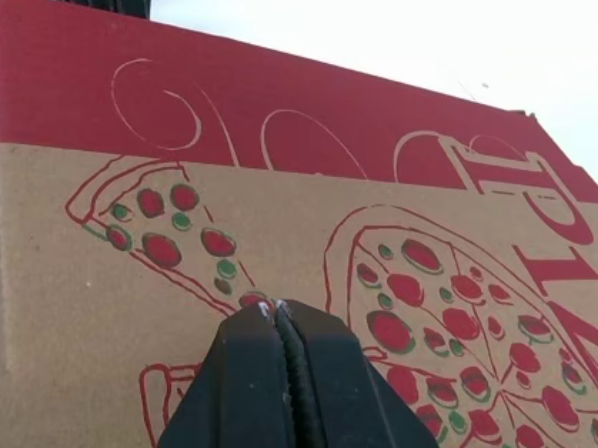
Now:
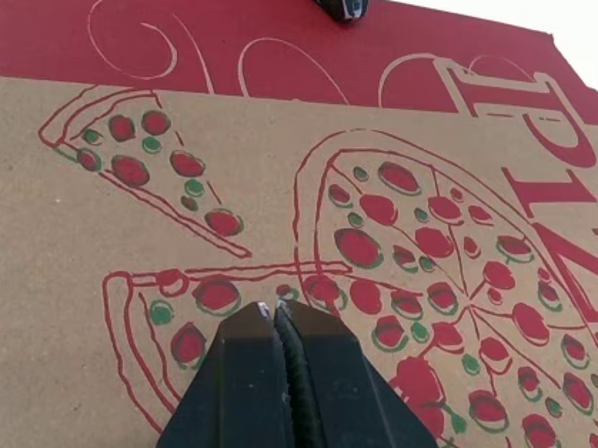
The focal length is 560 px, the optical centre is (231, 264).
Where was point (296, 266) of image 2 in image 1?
hidden
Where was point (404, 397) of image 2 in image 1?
out of view
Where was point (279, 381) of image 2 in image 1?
on the gripper
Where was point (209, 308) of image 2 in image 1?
hidden
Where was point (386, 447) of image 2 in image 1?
on the gripper
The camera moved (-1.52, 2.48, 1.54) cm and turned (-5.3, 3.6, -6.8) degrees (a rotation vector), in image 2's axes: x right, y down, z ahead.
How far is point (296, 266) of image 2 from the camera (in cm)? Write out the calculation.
Match in image 1: hidden, so can't triangulate
Depth: about 11.6 cm
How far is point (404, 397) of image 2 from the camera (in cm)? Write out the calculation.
Match in image 1: out of view, so can't triangulate
Depth: about 10.8 cm
